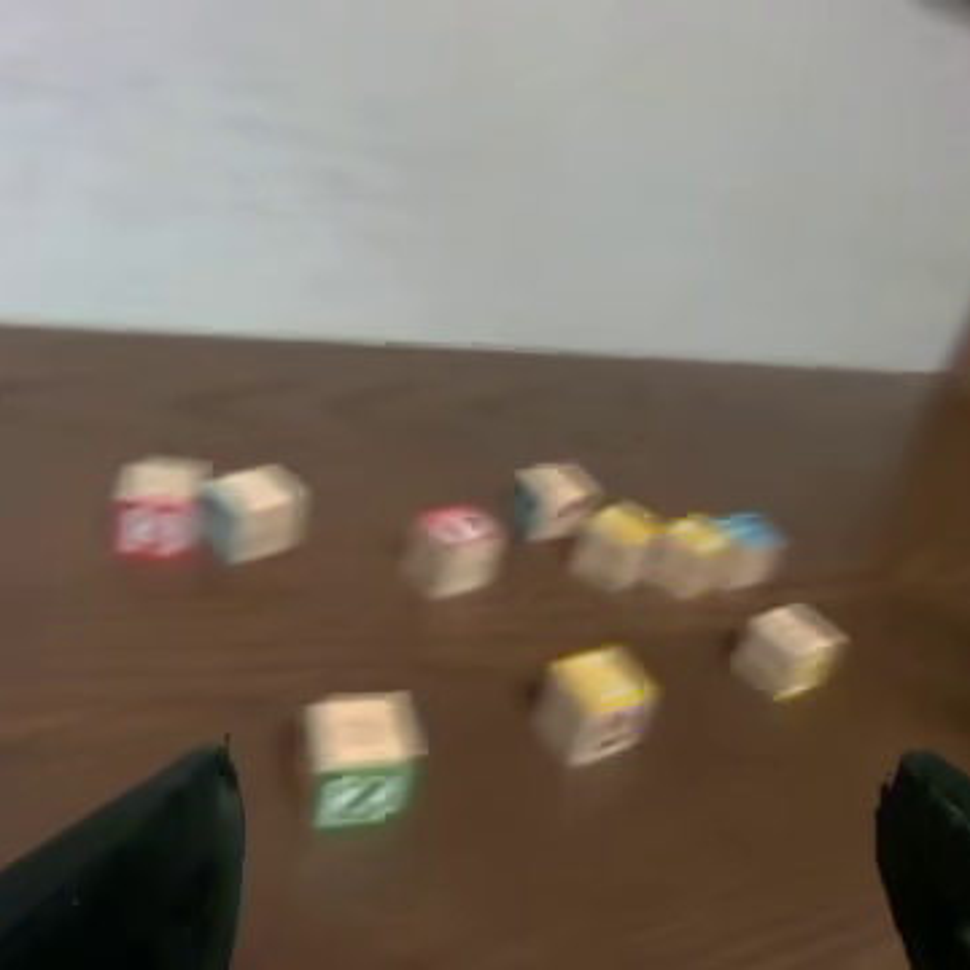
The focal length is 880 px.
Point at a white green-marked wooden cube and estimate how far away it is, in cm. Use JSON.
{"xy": [362, 728], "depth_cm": 29.3}
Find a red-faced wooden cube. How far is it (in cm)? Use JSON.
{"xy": [160, 483], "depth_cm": 37.7}
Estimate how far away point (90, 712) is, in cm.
30.4
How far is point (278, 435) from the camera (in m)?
0.50
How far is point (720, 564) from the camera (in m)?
0.48
